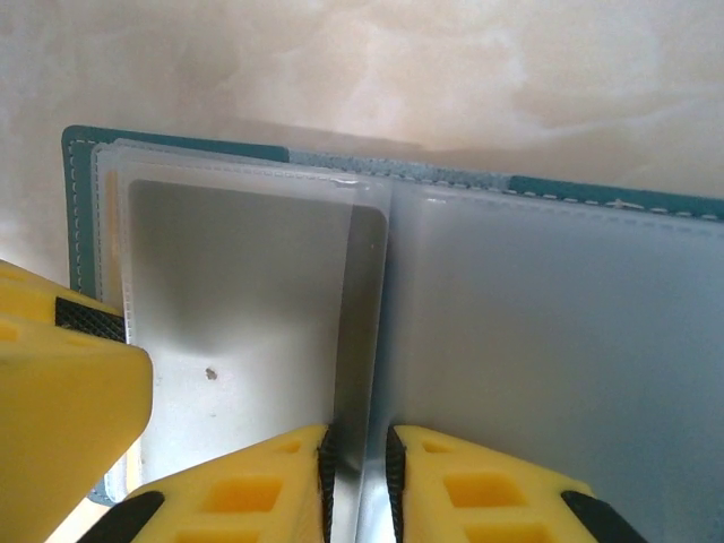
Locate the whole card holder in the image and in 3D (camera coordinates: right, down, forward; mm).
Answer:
(620,195), at (41, -13, 70)

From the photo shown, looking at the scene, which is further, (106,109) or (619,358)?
(106,109)

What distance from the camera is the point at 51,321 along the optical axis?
93mm

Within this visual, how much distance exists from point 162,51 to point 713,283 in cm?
11.4

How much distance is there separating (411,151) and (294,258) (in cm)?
3.0

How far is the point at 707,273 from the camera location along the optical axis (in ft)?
0.213

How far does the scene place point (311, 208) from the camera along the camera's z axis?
0.081 metres

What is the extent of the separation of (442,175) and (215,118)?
0.170 ft

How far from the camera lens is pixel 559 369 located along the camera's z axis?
0.242ft

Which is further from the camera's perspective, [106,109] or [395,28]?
[106,109]

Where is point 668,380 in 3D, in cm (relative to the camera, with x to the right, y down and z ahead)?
(4.8, 1.6, 6.9)

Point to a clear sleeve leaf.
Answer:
[364,328]

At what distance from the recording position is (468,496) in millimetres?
71

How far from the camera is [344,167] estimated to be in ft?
0.287

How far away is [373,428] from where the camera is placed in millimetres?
89

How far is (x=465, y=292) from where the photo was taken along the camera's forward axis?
0.076 meters

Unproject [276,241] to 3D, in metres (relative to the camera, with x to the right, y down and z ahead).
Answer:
(-0.016, -0.007, 0.085)

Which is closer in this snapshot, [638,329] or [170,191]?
[638,329]

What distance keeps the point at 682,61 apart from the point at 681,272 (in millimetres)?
31
